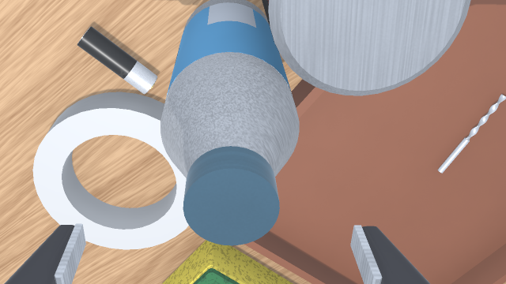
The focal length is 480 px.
fingertip offset to the can (mm):
52 to the right, 54 up, 60 forward
the bottle distance (gripper tips) (mm):
39
sideways move to the battery (mm):
61 to the left
the drill bit horizontal side vs hand:
right
